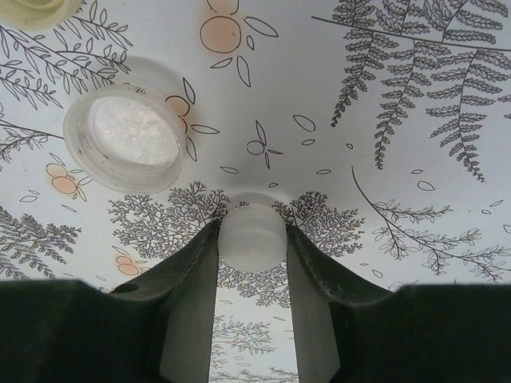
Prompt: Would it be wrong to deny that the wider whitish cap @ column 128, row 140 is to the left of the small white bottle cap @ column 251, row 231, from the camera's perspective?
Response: yes

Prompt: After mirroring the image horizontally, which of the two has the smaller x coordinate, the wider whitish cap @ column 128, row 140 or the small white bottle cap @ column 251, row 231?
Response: the small white bottle cap

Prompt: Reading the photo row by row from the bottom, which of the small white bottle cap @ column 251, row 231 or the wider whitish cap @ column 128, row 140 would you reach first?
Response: the small white bottle cap

